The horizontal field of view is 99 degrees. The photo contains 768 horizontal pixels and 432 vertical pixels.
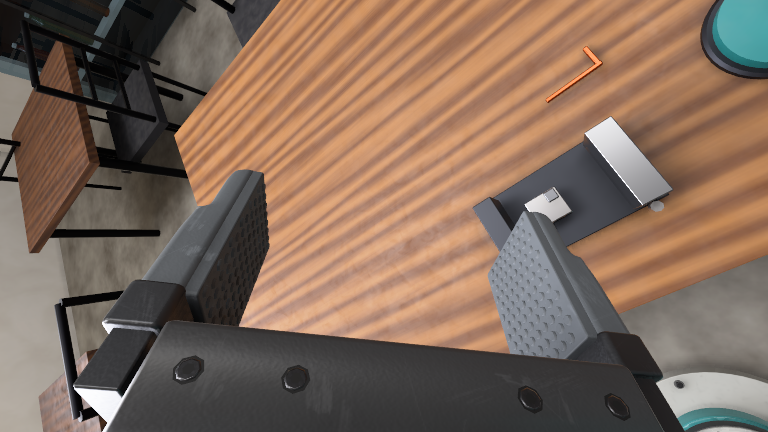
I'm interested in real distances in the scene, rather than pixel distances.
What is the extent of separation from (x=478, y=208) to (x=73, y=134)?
2.241 metres

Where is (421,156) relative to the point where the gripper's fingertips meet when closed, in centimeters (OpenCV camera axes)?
(8.0, -13.6, 59.5)

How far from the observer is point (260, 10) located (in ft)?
4.708

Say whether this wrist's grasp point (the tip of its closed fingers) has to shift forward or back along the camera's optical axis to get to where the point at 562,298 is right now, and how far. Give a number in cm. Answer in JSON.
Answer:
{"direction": "back", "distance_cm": 3.6}

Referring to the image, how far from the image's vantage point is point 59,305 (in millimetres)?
1189

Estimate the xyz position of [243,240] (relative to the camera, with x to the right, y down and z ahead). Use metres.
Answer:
(-0.043, 0.008, 0.102)

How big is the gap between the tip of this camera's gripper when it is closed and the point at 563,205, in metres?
0.497

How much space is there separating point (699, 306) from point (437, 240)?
990mm

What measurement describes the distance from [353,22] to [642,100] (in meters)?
0.650

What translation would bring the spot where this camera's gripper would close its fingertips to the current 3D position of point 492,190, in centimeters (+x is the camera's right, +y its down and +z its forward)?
(21.0, -5.5, 51.7)

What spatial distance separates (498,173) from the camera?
64.4 centimetres

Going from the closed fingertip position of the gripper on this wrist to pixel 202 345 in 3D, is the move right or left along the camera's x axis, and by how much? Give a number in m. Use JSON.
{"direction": "left", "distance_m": 0.035}

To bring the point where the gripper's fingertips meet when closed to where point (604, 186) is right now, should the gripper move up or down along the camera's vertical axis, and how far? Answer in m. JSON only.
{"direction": "up", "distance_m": 0.054}

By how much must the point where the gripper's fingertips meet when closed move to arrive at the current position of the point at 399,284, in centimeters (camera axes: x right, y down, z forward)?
(3.2, 14.7, 60.9)

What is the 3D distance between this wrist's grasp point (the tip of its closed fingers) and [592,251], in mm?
559

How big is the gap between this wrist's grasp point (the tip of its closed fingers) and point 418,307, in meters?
0.619

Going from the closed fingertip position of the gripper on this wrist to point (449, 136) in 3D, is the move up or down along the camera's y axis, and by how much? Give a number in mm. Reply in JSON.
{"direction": "up", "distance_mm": 172}

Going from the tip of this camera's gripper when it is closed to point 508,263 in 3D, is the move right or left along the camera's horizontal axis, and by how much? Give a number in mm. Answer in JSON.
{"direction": "right", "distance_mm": 47}

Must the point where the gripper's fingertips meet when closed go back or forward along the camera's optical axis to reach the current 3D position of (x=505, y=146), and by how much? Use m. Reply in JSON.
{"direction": "forward", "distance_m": 0.509}

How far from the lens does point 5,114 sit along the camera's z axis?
3402mm
